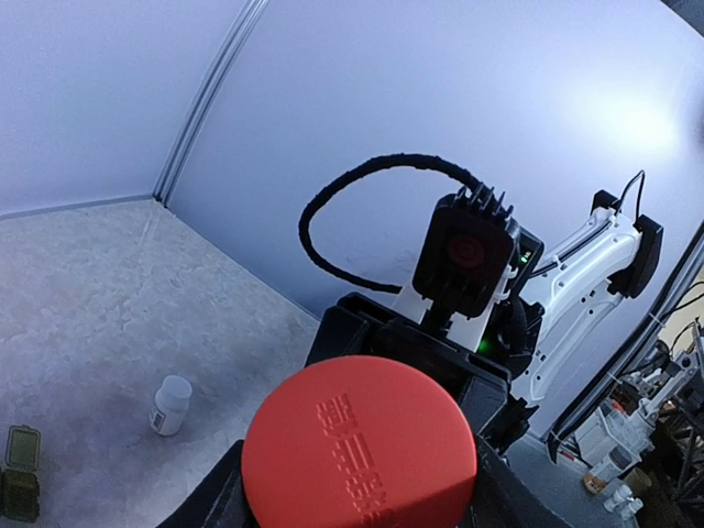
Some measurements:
range to the small white bottle seen at x=172, y=398 from gripper tips	28 cm
left-right and up-down from the tool axis to the lid seen at x=358, y=442	0 cm left / 2 cm up
